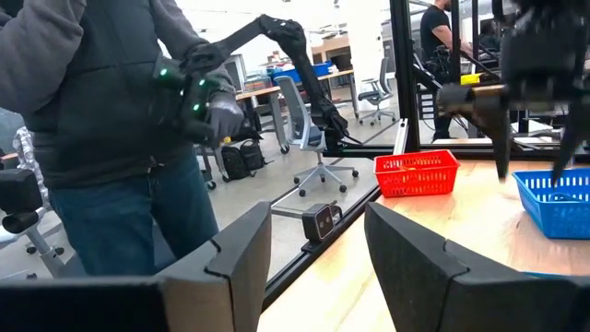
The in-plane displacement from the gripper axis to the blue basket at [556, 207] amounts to 12.3 in right and 4.8 in down.
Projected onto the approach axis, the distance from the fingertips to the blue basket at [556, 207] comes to 9.0 in.
